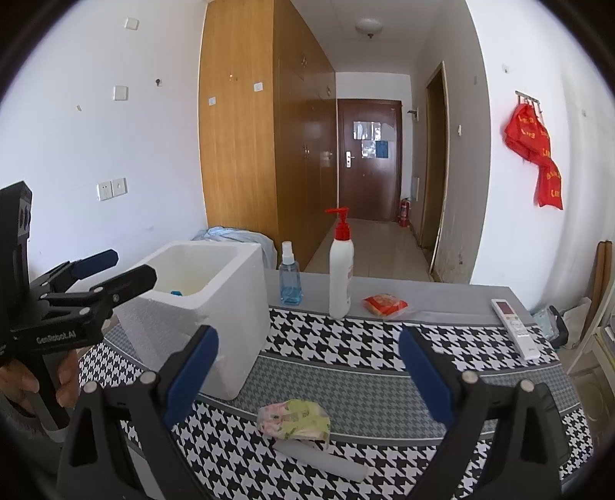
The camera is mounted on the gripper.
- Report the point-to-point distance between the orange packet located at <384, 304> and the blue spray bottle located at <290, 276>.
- ~19 cm
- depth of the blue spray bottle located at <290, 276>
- ~46 cm
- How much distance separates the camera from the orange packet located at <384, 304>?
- ~43 cm
